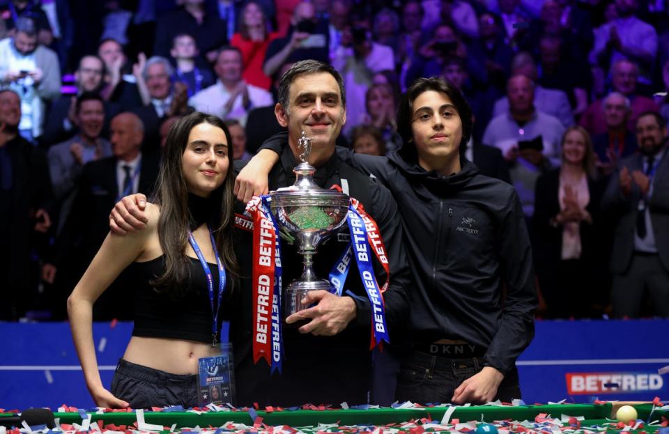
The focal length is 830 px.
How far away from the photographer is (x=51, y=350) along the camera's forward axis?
4.67 m

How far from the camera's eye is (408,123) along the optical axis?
3.08 meters

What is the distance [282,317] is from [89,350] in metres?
0.64

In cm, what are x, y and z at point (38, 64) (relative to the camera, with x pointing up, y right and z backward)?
(136, -265, -746)

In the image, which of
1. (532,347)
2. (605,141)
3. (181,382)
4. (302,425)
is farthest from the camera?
(605,141)

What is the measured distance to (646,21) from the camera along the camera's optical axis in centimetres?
773

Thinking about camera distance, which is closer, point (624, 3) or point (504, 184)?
point (504, 184)

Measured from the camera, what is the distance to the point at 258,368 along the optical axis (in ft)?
8.95

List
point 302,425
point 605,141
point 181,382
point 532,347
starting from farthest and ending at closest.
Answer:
point 605,141 > point 532,347 > point 181,382 > point 302,425

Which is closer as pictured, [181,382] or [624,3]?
[181,382]

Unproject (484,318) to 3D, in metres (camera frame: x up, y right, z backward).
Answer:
(-0.35, 0.52, -2.91)

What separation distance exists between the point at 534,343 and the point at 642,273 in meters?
2.40

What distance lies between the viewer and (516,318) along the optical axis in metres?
2.89

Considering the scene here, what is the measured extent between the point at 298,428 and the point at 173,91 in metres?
5.67

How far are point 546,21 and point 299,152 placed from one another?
5.69 meters

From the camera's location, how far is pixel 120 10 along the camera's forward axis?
7.84 meters

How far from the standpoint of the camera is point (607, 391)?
462cm

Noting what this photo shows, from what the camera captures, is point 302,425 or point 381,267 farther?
point 381,267

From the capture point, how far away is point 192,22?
7684mm

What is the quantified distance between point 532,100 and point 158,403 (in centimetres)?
542

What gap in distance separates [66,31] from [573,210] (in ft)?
16.0

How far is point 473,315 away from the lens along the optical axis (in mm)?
2891

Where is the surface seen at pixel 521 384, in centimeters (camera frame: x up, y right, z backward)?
(-93, 104, -465)
